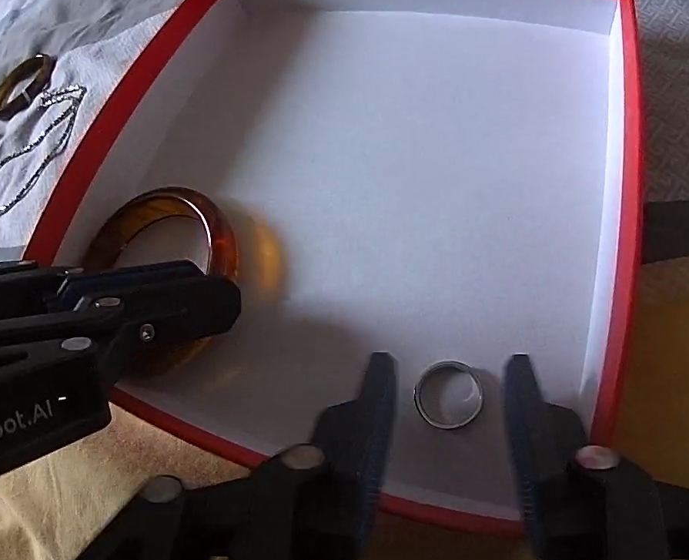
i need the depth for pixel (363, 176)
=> 0.173 m
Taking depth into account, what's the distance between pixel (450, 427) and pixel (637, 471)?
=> 0.067 m
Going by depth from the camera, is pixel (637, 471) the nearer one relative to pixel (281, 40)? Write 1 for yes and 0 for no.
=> 1
